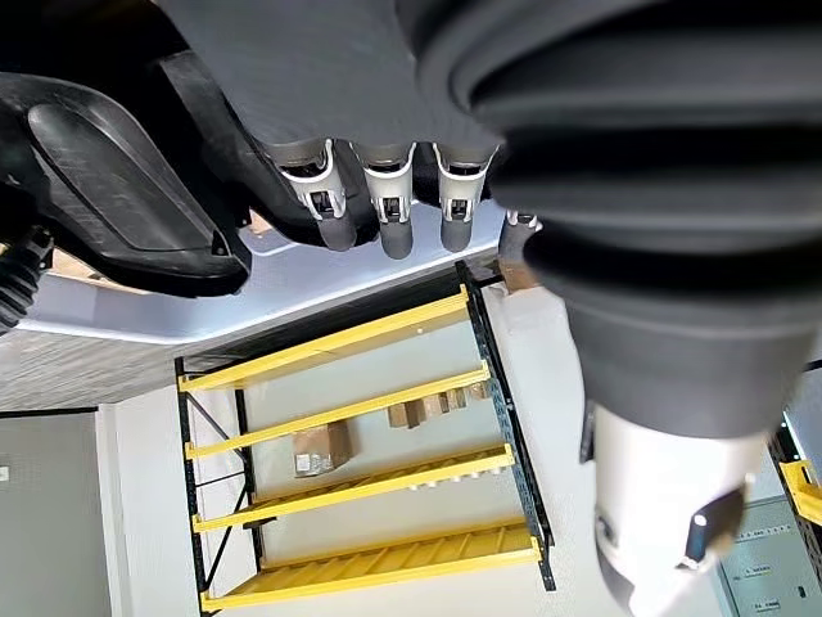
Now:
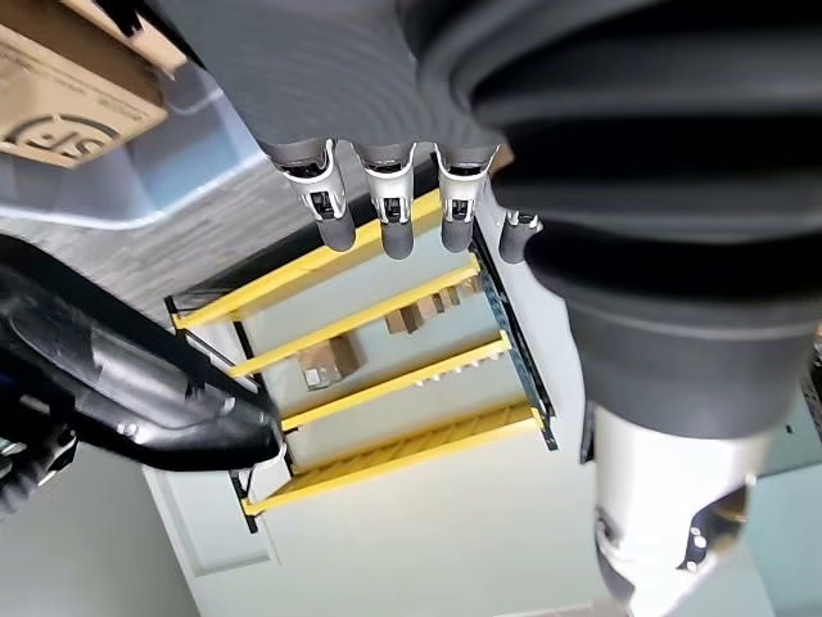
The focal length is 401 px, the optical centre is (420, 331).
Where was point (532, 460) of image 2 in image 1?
[526, 600]
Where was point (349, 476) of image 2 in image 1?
[322, 585]
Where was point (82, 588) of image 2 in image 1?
out of view
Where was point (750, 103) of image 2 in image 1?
on the gripper
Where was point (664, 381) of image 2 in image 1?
on the gripper
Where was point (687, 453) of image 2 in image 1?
on the gripper
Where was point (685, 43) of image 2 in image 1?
on the gripper
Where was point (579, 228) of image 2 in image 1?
on the gripper
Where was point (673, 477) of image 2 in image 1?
on the gripper
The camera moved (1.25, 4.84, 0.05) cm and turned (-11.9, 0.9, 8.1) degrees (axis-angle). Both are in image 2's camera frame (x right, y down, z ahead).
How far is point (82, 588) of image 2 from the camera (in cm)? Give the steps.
Same point in image 1: out of view, so can't triangulate
Depth by eye ≈ 171.9 cm
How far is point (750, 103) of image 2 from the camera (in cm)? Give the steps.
Same point in image 1: it moves with the camera, so can't triangulate
Depth by eye ≈ 4.2 cm
